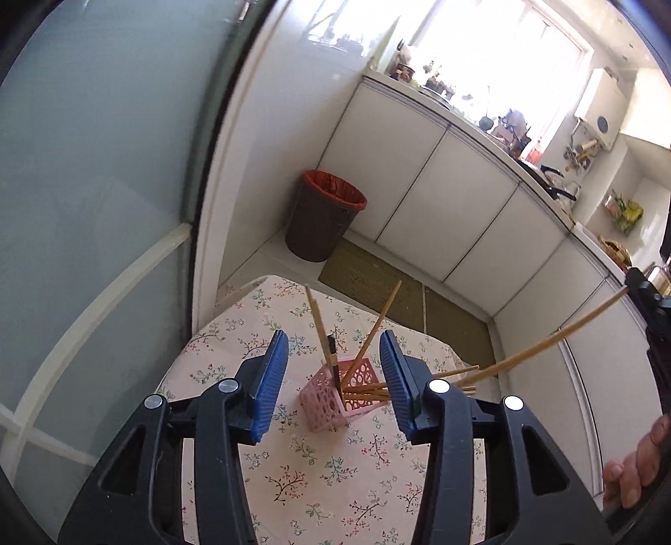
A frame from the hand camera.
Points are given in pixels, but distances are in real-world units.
[request] Measure how far point (539, 198) and point (259, 333) are from each other. No need to be exact.
[reply] 123 centimetres
[request] In terms of distance to the camera, which is greater: point (259, 333) or point (315, 150)?
[reply] Point (315, 150)
[request] Am I right that point (345, 458) is closer to the camera than point (409, 236), or not? Write 1 for yes and 0 for no.
[reply] 1
[request] Depth reading at point (539, 198)? No need to be exact.
[reply] 87 centimetres
